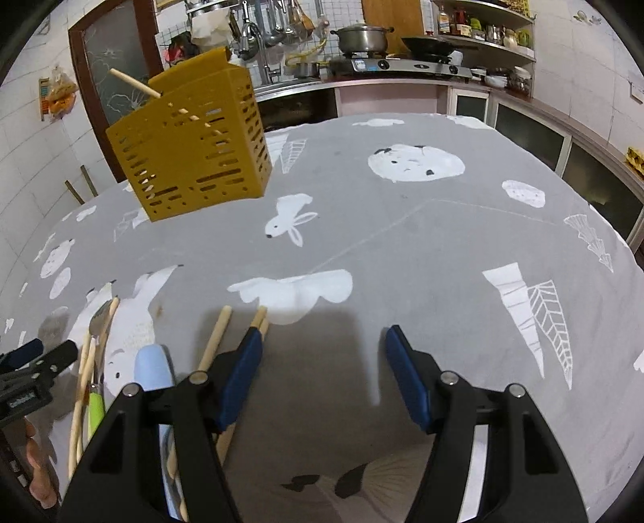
Between the spot at (523, 203) and the spot at (312, 314), the nearer to the camera turns out to be the spot at (312, 314).
The spot at (312, 314) and the spot at (354, 275) are 1.4 inches apart.
From the look of it, the spot at (441, 146) is 10.6 inches from the camera.
In the comparison between the spot at (417, 156) and the spot at (354, 275), the closer to the camera is the spot at (354, 275).
Measured from the camera, the spot at (344, 190) is 8.6 inches away.
The spot at (344, 190) and the spot at (523, 203) sit about 7.3 inches from each other.
